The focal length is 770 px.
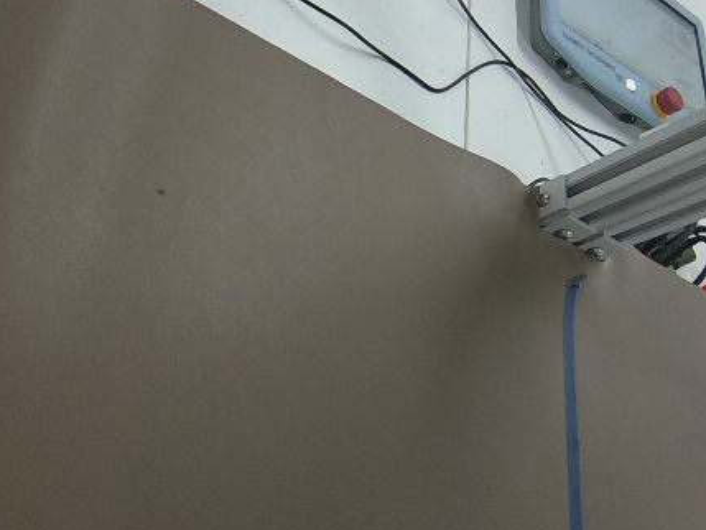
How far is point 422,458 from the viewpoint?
0.387 m

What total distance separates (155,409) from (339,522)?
0.326ft

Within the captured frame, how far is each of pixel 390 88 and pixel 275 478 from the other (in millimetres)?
388

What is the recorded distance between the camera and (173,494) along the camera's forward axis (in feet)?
0.994

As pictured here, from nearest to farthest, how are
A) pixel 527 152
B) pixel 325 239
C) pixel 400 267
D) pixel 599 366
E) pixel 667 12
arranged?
pixel 325 239, pixel 400 267, pixel 599 366, pixel 527 152, pixel 667 12

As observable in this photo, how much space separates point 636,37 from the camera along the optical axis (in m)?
0.876

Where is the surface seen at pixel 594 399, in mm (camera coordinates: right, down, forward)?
(149, 82, 489)

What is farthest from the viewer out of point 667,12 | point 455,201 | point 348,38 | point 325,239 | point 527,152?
point 667,12

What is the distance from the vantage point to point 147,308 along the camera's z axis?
32.1 centimetres

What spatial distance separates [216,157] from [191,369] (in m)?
0.106

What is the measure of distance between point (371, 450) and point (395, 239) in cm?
11.8

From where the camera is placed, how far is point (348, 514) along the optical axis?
1.148 ft

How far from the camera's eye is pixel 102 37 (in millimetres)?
349

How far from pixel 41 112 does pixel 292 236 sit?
13.1cm

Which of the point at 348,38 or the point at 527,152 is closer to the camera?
the point at 348,38

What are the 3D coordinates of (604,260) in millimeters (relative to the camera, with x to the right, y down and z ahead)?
(174, -3, 544)

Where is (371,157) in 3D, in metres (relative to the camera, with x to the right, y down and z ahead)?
(0.010, -0.061, 0.435)

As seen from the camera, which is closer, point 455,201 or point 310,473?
point 310,473

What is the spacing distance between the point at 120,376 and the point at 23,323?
43mm

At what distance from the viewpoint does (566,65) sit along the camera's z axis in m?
0.783

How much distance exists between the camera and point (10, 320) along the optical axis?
0.284 meters

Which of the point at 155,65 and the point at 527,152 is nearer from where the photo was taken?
the point at 155,65

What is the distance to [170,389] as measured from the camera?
316 mm
